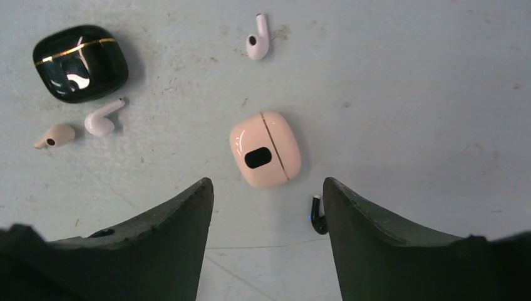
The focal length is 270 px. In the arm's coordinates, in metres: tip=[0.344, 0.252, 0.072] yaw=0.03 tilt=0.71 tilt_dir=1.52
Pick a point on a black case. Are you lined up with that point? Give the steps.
Black case: pixel (81, 63)
Where the gripper would land if lowered vertically: (263, 167)
Offset right in the image ≈ -0.114 m
Offset up in the image ≈ 0.069 m
Image right, in the arm's axes = (cos(yaw), sin(yaw)) = (cos(0.03), sin(0.03)) = (1.000, 0.030)
Image up, in the arm's axes = (-sin(yaw), cos(yaw)) = (-0.030, 1.000)
Move = offset right * image right + offset up * image up = -0.114 * (1.000, 0.030) + 0.069 * (-0.030, 1.000) = (-0.116, 0.066) m
Target = tip + move = (0.344, 0.252) + (-0.116, 0.066) = (0.228, 0.318) m
Distance to move = sqrt((-0.116)^2 + 0.066^2) = 0.133 m
Lined up (within 0.02 m)? 0.133 >= 0.02, so no
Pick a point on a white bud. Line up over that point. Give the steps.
White bud: pixel (257, 39)
Where the gripper would land if lowered vertically: (263, 167)
Offset right in the image ≈ -0.003 m
Offset up in the image ≈ 0.084 m
Image right, in the arm's axes = (cos(yaw), sin(yaw)) = (cos(0.03), sin(0.03)) = (1.000, 0.030)
Image up, in the arm's axes = (-sin(yaw), cos(yaw)) = (-0.030, 1.000)
Move = offset right * image right + offset up * image up = -0.003 * (1.000, 0.030) + 0.084 * (-0.030, 1.000) = (-0.006, 0.084) m
Target = tip + move = (0.344, 0.252) + (-0.006, 0.084) = (0.338, 0.336) m
Distance to move = sqrt((-0.006)^2 + 0.084^2) = 0.084 m
Lined up already (within 0.02 m)? 0.084 >= 0.02, so no
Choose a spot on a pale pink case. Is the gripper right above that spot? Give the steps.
Pale pink case: pixel (264, 150)
Where the gripper would land if lowered vertically: (263, 167)
Offset right in the image ≈ 0.000 m
Offset up in the image ≈ 0.011 m
Image right, in the arm's axes = (cos(yaw), sin(yaw)) = (cos(0.03), sin(0.03)) = (1.000, 0.030)
Image up, in the arm's axes = (-sin(yaw), cos(yaw)) = (-0.030, 1.000)
Move = offset right * image right + offset up * image up = 0.000 * (1.000, 0.030) + 0.011 * (-0.030, 1.000) = (0.000, 0.011) m
Target = tip + move = (0.344, 0.252) + (0.000, 0.011) = (0.344, 0.263) m
Distance to move = sqrt(0.000^2 + 0.011^2) = 0.011 m
Lined up (within 0.02 m)? 0.011 < 0.02, so yes
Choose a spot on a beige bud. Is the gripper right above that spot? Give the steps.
Beige bud: pixel (56, 135)
Where the gripper would land if lowered vertically: (263, 167)
Offset right in the image ≈ -0.143 m
Offset up in the image ≈ 0.023 m
Image right, in the arm's axes = (cos(yaw), sin(yaw)) = (cos(0.03), sin(0.03)) = (1.000, 0.030)
Image up, in the arm's axes = (-sin(yaw), cos(yaw)) = (-0.030, 1.000)
Move = offset right * image right + offset up * image up = -0.143 * (1.000, 0.030) + 0.023 * (-0.030, 1.000) = (-0.144, 0.019) m
Target = tip + move = (0.344, 0.252) + (-0.144, 0.019) = (0.200, 0.271) m
Distance to move = sqrt((-0.144)^2 + 0.019^2) = 0.145 m
Lined up (within 0.02 m)? 0.145 >= 0.02, so no
